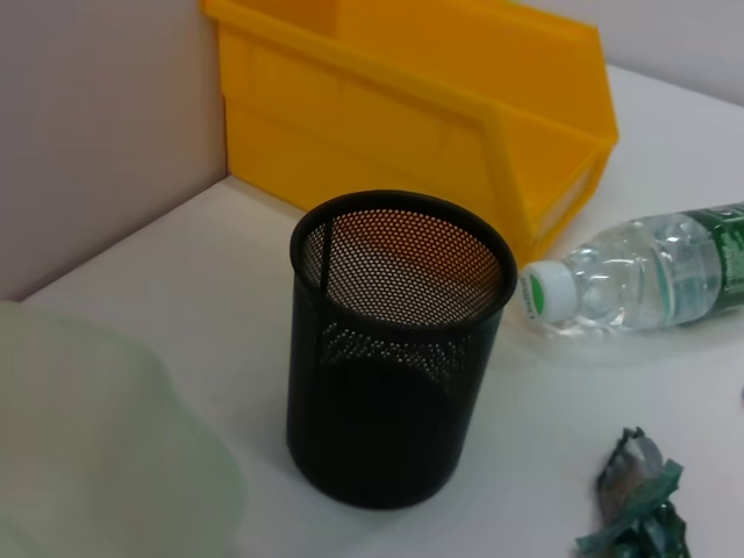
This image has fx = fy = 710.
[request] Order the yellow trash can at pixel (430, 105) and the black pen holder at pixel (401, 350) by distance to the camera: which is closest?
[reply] the black pen holder
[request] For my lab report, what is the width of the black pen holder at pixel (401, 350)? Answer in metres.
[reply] 0.075 m
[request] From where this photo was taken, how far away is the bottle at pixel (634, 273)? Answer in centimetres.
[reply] 36.6 cm
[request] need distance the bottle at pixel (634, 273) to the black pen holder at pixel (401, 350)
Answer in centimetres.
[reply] 18.4 cm
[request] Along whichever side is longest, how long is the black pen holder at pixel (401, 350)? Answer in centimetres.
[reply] 13.0 cm
